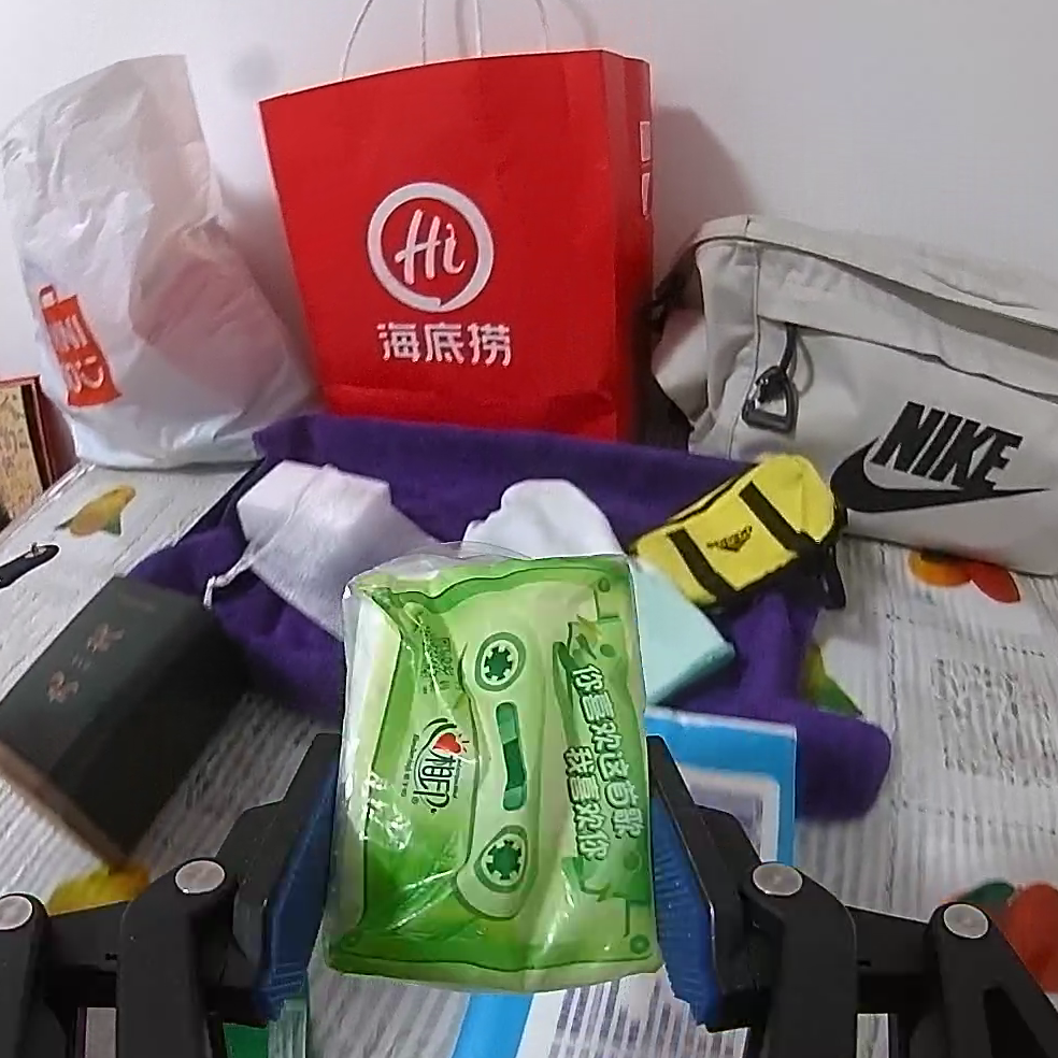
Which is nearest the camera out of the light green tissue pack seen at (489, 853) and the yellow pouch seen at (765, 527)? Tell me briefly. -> The light green tissue pack is closest.
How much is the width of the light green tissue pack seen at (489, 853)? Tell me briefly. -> I'd put it at 1.9in.
